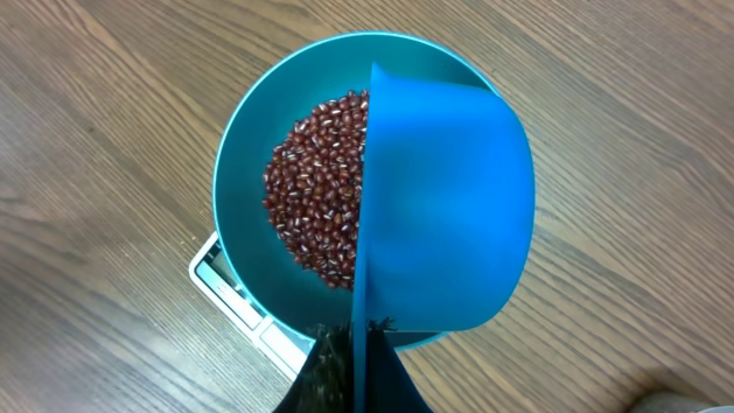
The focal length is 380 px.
What's the depth to the spot at (128,188) (centimetres)? Number only.
Answer: 31.6
Give me the range from the camera to the spot at (68,313). Give it in centimetres. Number only.
Answer: 31.9
What's the depth to the spot at (560,169) (centimetres)? Number only.
Answer: 28.5
is the spot at (236,250) further away than 16 centimetres from cam
Write 1 for yes and 0 for no.
Answer: 1
please estimate depth for the spot at (617,303)
Give it in centimetres. Number only.
Answer: 27.9
Guess how far the spot at (162,123) is from the lens. Give it in centimetres. Number only.
Answer: 31.4
Report the depth value at the spot at (599,376). Give it in centimetres. Number only.
Answer: 27.9
